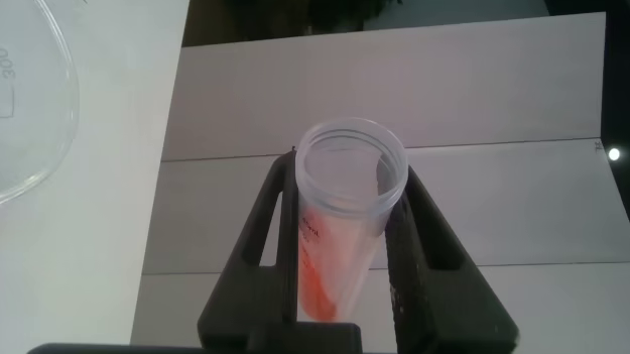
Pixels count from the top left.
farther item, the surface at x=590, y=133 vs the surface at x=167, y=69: The surface at x=590, y=133.
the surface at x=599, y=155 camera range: 1101 mm.
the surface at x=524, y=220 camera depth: 1070 mm.
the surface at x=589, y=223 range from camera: 1053 mm.
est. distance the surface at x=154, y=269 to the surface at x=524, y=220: 1212 mm.
